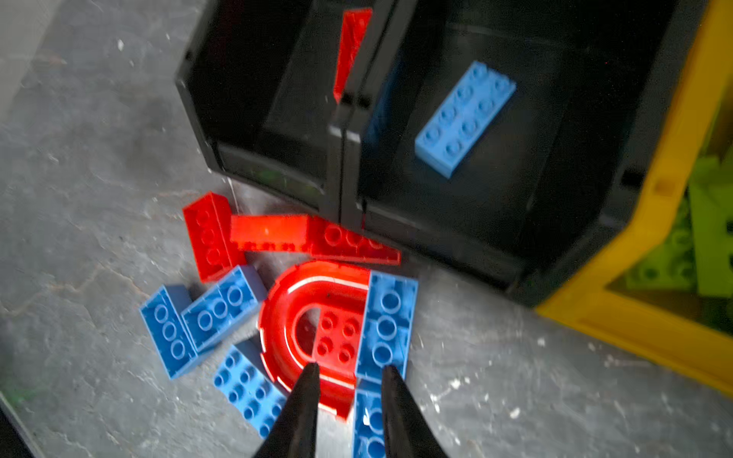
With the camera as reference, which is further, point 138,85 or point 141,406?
point 138,85

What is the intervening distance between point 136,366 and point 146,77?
282mm

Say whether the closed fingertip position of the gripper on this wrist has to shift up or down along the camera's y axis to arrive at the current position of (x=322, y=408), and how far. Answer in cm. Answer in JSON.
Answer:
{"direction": "down", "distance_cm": 6.6}

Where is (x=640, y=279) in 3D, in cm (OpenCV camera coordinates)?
(15.3, 2.5, 13.5)

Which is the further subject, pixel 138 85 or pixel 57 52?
pixel 57 52

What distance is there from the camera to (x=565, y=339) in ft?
0.525

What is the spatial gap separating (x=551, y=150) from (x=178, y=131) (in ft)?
1.069

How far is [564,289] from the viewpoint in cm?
12.2

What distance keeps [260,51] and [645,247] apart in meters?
0.248

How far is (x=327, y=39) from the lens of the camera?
0.225 m

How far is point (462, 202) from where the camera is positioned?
18.1 centimetres

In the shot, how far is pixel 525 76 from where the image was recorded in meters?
0.181

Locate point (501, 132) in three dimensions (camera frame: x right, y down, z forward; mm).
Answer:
(106, -64, 181)

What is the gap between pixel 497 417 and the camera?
16.4 centimetres

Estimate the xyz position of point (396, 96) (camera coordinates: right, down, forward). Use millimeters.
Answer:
(26, -72, 148)

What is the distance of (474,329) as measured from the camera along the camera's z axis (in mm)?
173

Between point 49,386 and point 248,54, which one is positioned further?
point 49,386

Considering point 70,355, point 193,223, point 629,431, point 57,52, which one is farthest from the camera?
point 57,52

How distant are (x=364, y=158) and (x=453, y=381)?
15.0cm

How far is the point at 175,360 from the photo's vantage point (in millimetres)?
208

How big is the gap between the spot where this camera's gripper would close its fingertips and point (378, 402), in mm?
91

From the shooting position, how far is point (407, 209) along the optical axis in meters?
0.189

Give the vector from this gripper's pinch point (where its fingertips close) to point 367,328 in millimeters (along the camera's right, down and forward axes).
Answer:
(12, 12, 78)

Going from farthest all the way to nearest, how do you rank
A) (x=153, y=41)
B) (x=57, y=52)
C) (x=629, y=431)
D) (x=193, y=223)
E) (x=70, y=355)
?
(x=57, y=52) → (x=153, y=41) → (x=70, y=355) → (x=193, y=223) → (x=629, y=431)

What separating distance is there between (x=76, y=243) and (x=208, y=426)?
0.782 ft

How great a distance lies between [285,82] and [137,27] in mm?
222

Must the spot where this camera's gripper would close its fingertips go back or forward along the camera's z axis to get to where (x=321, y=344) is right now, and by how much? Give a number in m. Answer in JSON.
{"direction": "forward", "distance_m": 0.082}
